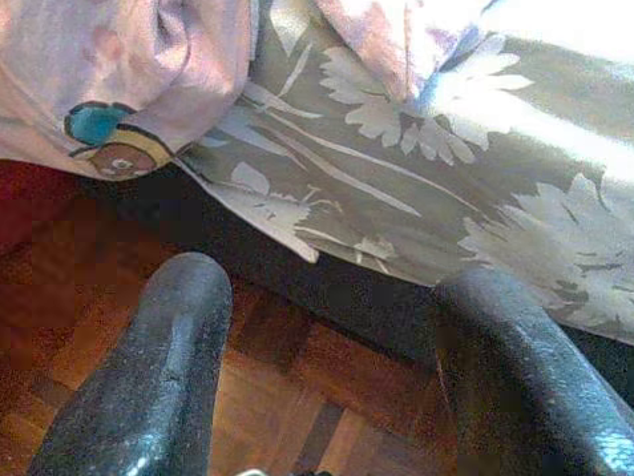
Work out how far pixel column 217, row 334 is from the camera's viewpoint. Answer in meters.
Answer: 0.087 m, roughly.
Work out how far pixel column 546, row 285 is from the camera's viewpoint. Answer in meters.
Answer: 0.354 m, roughly.
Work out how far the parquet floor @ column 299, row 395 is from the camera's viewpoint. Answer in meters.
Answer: 0.609 m, roughly.
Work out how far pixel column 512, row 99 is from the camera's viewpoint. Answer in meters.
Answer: 0.293 m, roughly.
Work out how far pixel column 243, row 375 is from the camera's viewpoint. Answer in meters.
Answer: 0.617 m, roughly.
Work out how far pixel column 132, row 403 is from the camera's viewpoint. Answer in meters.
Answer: 0.060 m, roughly.
